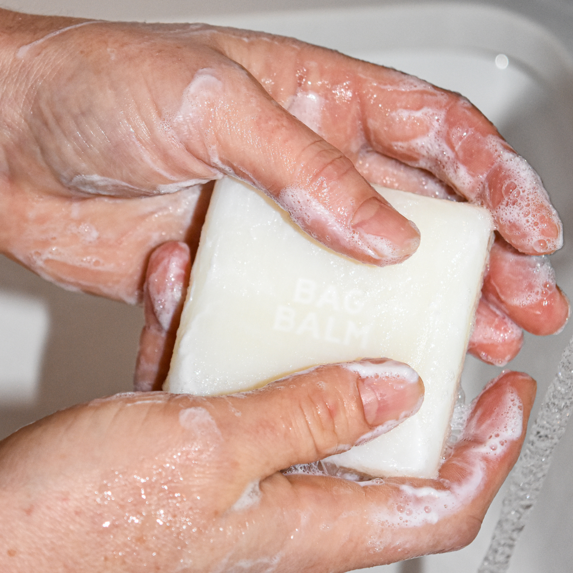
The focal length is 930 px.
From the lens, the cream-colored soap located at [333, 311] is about 0.25 metres away.
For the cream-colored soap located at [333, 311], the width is 0.08 metres.
